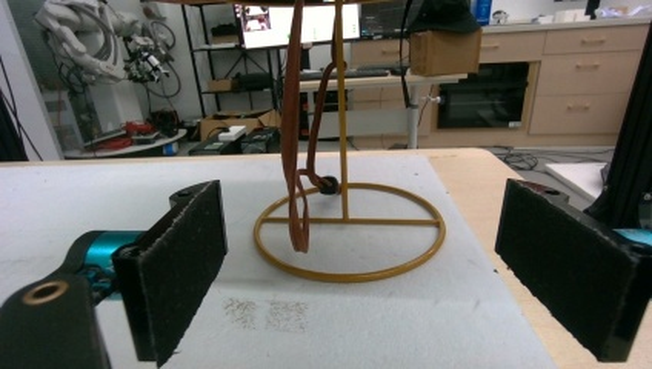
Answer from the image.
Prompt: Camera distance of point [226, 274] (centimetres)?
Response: Approx. 25.7 cm.

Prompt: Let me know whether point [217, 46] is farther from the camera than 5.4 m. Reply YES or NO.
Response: NO.

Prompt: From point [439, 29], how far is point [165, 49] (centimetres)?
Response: Approx. 274.0 cm.

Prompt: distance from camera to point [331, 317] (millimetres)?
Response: Approx. 211 mm.

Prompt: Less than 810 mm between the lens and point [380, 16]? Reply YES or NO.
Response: NO.

